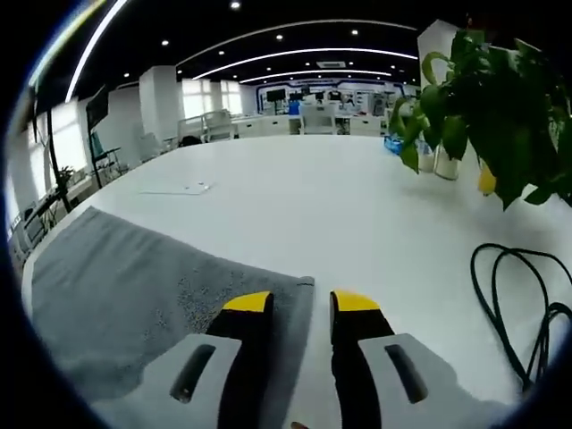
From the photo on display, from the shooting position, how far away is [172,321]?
0.107 m

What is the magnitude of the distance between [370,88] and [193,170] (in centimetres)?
669.8

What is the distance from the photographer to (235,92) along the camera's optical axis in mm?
5488

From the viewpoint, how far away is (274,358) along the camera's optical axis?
90 mm

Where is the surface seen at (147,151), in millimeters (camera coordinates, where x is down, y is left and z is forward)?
(-1057, 2718, 2602)

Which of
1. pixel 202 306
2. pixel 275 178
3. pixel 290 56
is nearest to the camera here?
pixel 202 306

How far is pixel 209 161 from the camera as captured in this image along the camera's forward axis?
527 mm

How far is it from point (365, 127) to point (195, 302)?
2492 mm

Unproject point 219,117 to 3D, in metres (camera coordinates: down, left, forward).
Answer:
(-1.383, 1.145, 2.475)

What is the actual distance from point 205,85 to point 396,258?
683.0 cm

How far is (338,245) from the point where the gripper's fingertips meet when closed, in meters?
0.066

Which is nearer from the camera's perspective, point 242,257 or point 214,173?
point 242,257

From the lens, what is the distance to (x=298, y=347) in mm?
98

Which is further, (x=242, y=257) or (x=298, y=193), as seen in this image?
(x=298, y=193)

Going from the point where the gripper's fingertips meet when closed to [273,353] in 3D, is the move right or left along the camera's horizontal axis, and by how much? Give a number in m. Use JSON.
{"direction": "left", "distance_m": 0.025}

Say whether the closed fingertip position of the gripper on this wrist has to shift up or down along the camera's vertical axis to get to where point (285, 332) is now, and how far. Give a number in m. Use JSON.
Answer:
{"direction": "down", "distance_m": 0.028}

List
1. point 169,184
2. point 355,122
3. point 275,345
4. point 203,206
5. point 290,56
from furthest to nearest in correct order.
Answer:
1. point 290,56
2. point 355,122
3. point 169,184
4. point 203,206
5. point 275,345

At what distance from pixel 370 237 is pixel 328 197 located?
10.0cm

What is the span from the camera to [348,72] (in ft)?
16.209

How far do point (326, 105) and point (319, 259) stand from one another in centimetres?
261.1

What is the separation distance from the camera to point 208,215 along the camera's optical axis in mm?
247

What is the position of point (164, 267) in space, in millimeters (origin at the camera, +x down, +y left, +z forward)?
(63, 139, 159)

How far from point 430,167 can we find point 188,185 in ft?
1.772

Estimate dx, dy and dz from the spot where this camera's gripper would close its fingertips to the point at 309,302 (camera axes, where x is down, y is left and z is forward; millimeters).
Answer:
(15, 0, 1)

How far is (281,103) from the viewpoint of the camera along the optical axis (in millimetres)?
5199

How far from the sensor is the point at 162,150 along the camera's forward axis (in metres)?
2.857
